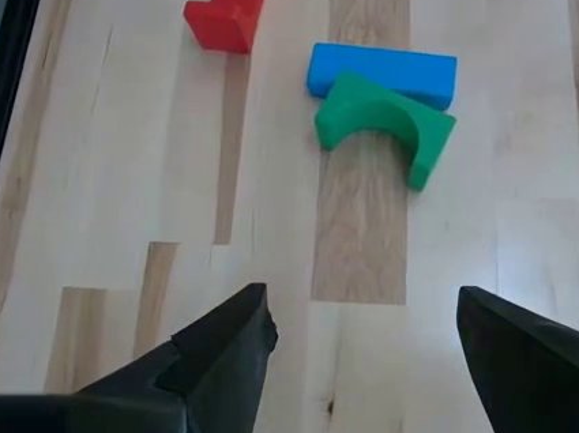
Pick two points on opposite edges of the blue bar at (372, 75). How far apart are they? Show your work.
Actual size ~ 7.5 cm
Endpoints: (309, 69), (454, 83)
Size in the image = sqrt((454 - 309)**2 + (83 - 69)**2) = 146 px
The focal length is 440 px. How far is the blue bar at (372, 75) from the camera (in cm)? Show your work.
Depth = focal length * actual size / size in the image = 440 * 7.5 / 146 = 22.6 cm
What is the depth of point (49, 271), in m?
0.233
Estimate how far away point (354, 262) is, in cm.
21.9
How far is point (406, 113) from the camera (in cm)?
20.5
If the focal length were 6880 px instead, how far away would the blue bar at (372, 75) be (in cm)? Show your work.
Depth = focal length * actual size / size in the image = 6880 * 7.5 / 146 = 353.4 cm
